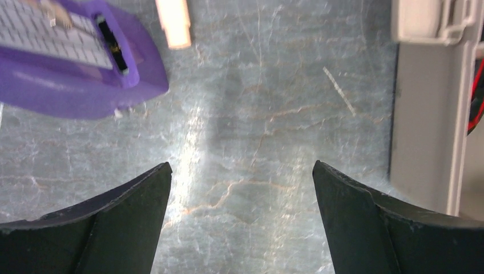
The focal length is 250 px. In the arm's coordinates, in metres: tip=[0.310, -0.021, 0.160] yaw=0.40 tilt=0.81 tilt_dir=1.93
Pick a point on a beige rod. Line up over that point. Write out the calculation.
Beige rod: pixel (178, 27)
Where the gripper would land: (238, 144)
Error right in the picture ~ -0.062 m
Error up in the picture ~ 0.124 m
Picture right, in the arm's axes = (cos(yaw), sin(yaw)) = (cos(0.40), sin(0.40)) = (0.921, 0.389)
Picture up, in the arm's axes = (-sin(yaw), cos(yaw)) = (-0.389, 0.921)
Move = error right * picture right + error up * picture up = -0.062 * (0.921, 0.389) + 0.124 * (-0.389, 0.921) = (-0.105, 0.090) m
Goal = tip + move = (0.310, -0.021) + (-0.105, 0.090) = (0.205, 0.069) m
Distance to move = sqrt((-0.105)**2 + 0.090**2) = 0.138 m
Lined up before moving (within 0.02 m)? 0.138 >= 0.02, so no
